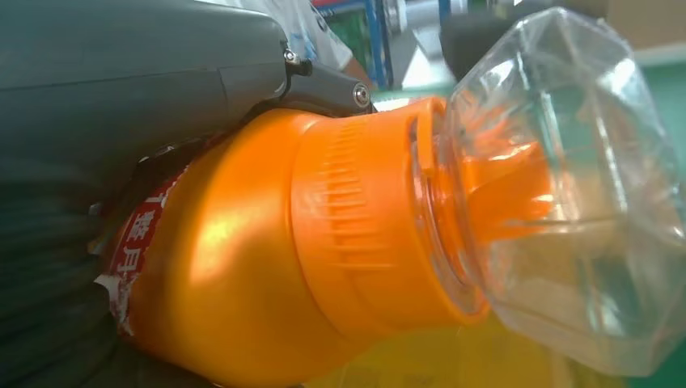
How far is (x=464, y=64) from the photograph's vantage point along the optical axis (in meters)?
0.629

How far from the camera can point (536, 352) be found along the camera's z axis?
22.1 cm
